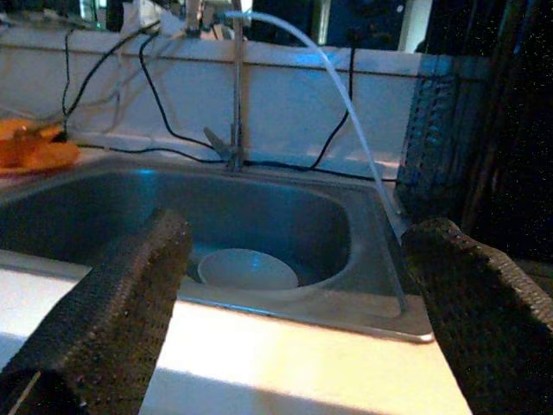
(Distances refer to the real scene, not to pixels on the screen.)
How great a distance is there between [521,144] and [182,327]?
298mm

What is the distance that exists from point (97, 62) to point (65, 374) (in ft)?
2.543

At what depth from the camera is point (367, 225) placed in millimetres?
466

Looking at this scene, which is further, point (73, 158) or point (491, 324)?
point (73, 158)

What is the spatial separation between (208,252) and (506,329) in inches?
24.75

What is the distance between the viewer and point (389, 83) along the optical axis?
0.602 m

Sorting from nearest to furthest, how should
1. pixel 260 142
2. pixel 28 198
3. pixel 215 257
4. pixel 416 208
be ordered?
pixel 416 208, pixel 28 198, pixel 215 257, pixel 260 142

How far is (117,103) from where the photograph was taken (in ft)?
2.351

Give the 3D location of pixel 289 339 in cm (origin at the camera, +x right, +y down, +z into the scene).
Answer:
(0.9, 9.6, 24.6)

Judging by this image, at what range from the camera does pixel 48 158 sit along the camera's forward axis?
0.619 meters

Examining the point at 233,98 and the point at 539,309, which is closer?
the point at 539,309

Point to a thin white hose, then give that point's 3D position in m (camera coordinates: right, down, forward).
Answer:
(346,96), at (0.075, -0.116, 0.378)

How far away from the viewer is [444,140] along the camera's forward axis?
0.362 m

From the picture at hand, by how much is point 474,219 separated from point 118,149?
69.7 cm

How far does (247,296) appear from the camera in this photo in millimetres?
284

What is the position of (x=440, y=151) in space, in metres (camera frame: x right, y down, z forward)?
(0.174, -0.054, 0.369)

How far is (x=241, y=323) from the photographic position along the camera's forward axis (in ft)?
0.842

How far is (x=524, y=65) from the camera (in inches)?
10.34
